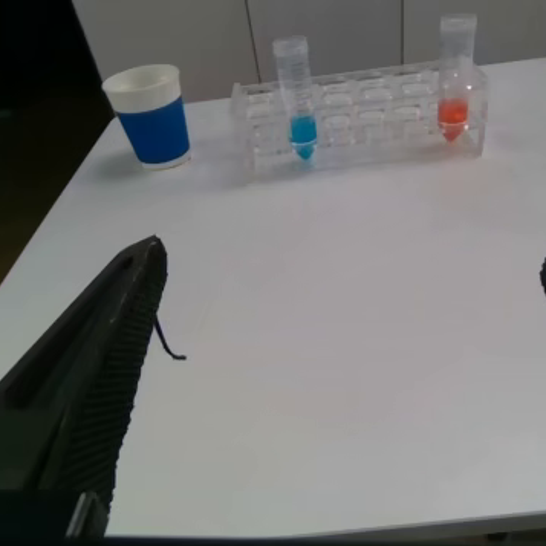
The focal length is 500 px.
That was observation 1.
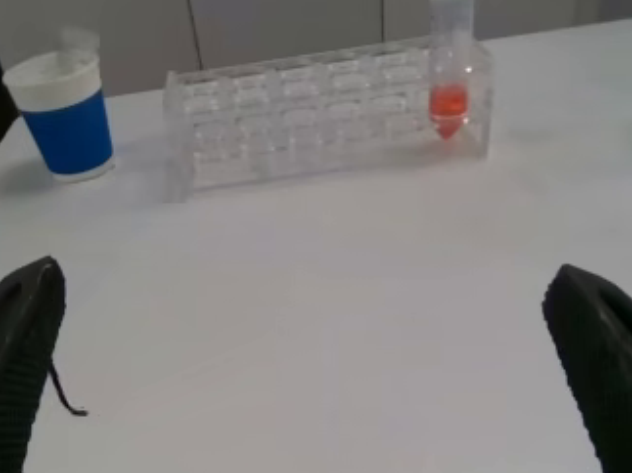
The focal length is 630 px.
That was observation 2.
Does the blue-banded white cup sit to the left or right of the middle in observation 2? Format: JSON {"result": "left"}
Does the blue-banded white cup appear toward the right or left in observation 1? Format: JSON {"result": "left"}
